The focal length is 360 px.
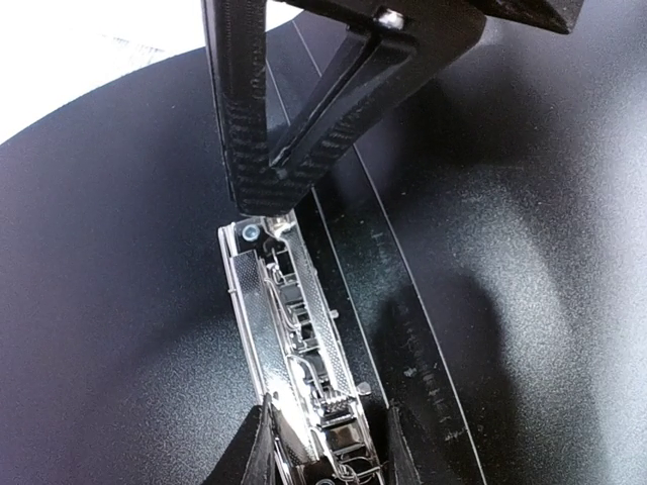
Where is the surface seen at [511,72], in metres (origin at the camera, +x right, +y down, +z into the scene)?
(0.091, -0.084, 0.145)

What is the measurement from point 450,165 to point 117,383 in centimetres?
14.6

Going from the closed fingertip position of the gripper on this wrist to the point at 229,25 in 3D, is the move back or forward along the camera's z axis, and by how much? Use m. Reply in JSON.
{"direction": "back", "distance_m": 0.037}

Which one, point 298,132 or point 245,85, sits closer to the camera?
point 245,85

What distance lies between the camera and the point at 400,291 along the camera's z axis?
112 mm

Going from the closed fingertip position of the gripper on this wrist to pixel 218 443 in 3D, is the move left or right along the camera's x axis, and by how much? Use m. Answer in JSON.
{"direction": "left", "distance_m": 0.035}

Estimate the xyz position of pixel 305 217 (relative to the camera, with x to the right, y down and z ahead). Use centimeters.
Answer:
(-0.7, -0.9, 12.4)

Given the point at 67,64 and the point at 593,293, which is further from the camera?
the point at 67,64

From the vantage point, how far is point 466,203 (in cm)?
12.1

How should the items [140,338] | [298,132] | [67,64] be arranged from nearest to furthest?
[298,132], [140,338], [67,64]

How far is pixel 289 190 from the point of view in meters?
0.093

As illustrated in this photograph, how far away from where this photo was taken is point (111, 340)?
0.367 ft

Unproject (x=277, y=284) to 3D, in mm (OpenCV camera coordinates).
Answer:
(-14, 12, 108)

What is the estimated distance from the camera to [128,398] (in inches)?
4.09

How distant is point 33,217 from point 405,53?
177 millimetres

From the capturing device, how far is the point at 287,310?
105mm

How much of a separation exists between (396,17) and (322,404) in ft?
0.320

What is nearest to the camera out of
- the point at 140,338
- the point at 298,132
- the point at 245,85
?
the point at 245,85

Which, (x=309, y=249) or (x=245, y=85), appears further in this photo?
(x=309, y=249)

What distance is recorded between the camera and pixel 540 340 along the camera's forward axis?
101 mm

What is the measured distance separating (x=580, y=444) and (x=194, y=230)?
0.157 metres

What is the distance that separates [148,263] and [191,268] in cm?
1.9

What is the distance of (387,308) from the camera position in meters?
0.110

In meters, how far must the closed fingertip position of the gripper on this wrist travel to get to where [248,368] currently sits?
0.030

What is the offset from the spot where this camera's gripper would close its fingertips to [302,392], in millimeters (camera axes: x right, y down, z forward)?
(-7, -9, 0)

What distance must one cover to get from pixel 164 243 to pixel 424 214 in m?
0.094

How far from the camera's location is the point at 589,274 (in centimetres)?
10.7
